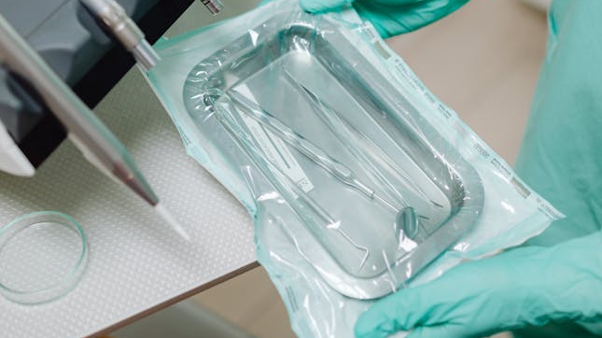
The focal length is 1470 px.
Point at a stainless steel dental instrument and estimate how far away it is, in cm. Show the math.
Pixel: (278, 176)
Opposite edges: (216, 104), (364, 261)
Size in pixels = √((364 − 216)² + (261 − 104)²) = 216 px
True size ≈ 15.8 cm
Distance = focal length × true size ÷ size in pixels = 1470 × 15.8 ÷ 216 = 107.5 cm
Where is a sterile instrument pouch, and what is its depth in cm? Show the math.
Pixel: (339, 162)
Opposite edges: (188, 34), (453, 263)
Size in pixels = √((453 − 188)² + (263 − 34)²) = 350 px
True size ≈ 26.0 cm
Distance = focal length × true size ÷ size in pixels = 1470 × 26.0 ÷ 350 = 109.2 cm
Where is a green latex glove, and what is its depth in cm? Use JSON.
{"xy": [502, 296], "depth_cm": 108.6}
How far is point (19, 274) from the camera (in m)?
1.018
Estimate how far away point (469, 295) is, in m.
1.074
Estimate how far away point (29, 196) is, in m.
1.052
